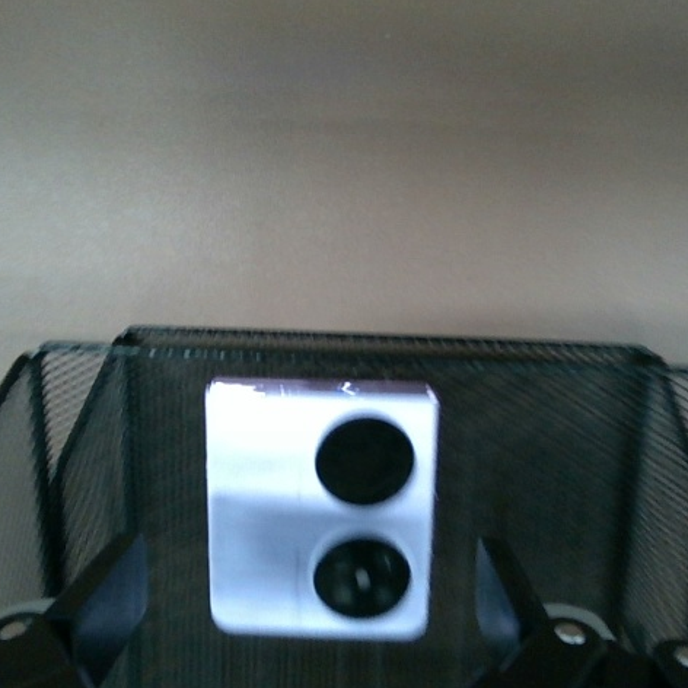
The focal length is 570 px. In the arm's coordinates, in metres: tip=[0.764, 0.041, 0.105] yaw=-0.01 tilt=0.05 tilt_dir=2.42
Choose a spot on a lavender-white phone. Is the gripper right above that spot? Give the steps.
Lavender-white phone: pixel (322, 507)
Going straight down, the gripper lands at: (332, 475)
Error right in the picture ≈ -0.004 m
Error up in the picture ≈ -0.014 m
Picture right, in the arm's axes = (cos(yaw), sin(yaw)) = (cos(-0.01), sin(-0.01)) = (1.000, -0.010)
Picture up, in the arm's axes = (-sin(yaw), cos(yaw)) = (0.010, 1.000)
Move = error right × picture right + error up × picture up = -0.004 × (1.000, -0.010) + (-0.014) × (0.010, 1.000) = (-0.004, -0.014) m
New position = tip + move = (0.764, 0.041) + (-0.004, -0.014) = (0.760, 0.027) m
Length of the move = √((-0.004)² + (-0.014)²) = 0.015 m
Lined up (within 0.02 m)? 0.015 < 0.02, so yes
